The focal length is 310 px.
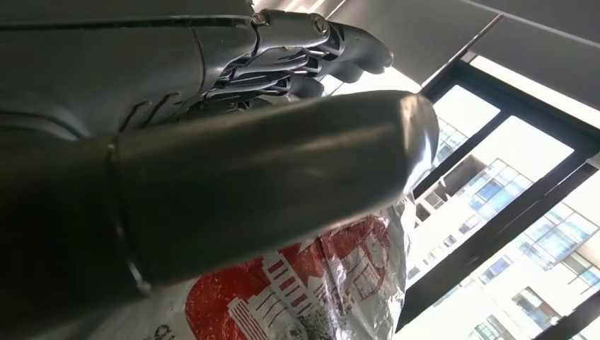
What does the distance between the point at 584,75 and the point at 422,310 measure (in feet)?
5.14

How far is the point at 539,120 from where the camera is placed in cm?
174.4

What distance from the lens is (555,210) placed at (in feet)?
5.35

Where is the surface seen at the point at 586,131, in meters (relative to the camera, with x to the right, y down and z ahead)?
(1.503, -0.216, 1.594)

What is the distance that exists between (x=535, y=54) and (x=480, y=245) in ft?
3.83

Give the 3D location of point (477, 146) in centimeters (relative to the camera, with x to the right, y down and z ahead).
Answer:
(113.5, -16.8, 195.3)

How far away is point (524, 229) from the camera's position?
1.68 meters

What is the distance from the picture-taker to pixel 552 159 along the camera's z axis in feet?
5.54

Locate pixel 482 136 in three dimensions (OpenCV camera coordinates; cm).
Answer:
(115.3, -23.0, 193.6)

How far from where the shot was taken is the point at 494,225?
1.75 metres

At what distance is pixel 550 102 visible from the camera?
172.0 cm

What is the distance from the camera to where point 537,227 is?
1.66 metres

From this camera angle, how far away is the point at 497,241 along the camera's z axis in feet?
5.66

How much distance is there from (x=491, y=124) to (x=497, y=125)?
0.108ft

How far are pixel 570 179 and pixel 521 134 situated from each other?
35.0 centimetres

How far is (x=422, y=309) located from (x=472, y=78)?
4.960 ft

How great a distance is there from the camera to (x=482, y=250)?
174.8cm
